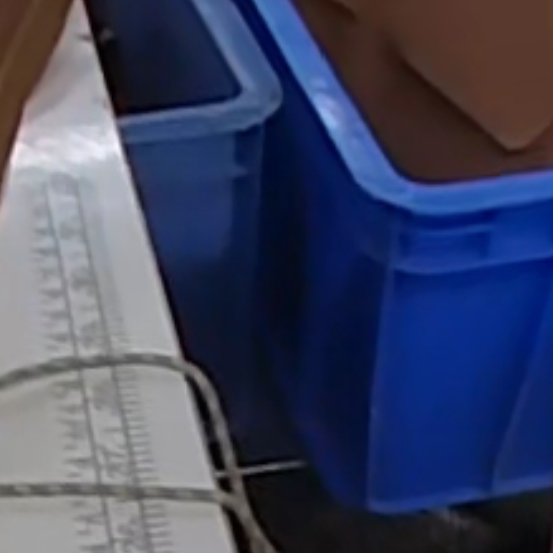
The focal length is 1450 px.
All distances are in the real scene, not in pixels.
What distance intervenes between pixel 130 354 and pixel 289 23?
0.328m

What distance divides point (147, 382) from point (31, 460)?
0.044 m

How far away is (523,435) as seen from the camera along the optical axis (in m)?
0.692

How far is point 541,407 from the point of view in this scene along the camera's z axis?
680mm

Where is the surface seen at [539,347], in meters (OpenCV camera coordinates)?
(0.115, 0.032, 0.652)

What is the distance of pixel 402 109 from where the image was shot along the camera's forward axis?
0.745 metres

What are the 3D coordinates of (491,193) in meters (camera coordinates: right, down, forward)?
(0.083, -0.032, 0.582)

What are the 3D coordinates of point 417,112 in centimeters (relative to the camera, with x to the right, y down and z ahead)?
(6.9, -8.0, 73.7)

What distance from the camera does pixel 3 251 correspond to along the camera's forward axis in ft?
1.404

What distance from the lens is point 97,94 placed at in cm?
50.0

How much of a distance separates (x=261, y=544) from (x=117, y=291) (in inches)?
3.57

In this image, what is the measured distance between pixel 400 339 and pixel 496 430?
85mm

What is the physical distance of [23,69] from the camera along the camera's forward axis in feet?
1.603

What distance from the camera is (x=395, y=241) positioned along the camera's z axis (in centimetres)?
59.2

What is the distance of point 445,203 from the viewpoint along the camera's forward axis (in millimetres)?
580

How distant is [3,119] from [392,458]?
0.953ft

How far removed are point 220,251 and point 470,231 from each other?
121 millimetres

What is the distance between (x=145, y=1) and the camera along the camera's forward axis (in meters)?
0.786
